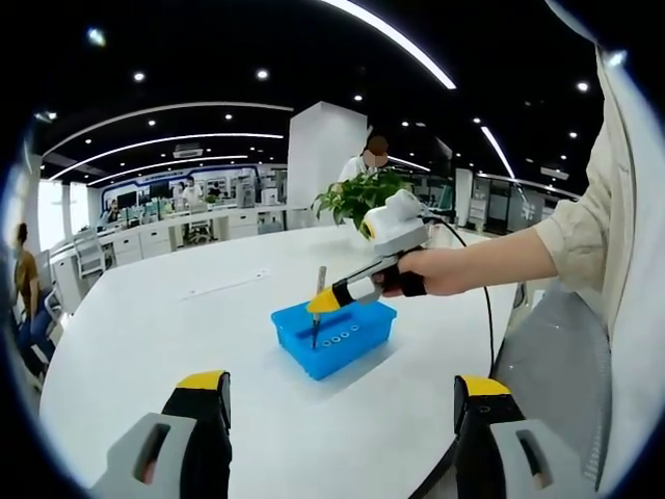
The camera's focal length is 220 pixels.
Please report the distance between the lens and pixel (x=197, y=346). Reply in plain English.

Maybe 29 cm.

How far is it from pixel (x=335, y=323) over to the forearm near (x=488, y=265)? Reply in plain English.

Around 28 cm, point to point.

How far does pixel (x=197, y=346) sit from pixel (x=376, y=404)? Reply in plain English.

~30 cm

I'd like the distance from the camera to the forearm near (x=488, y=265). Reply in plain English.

Close to 21 cm.

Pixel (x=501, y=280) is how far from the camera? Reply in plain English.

The depth is 21 cm.

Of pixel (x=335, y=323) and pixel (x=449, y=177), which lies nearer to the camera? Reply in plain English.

Going with pixel (x=335, y=323).

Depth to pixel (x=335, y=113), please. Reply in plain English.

268 cm, roughly.

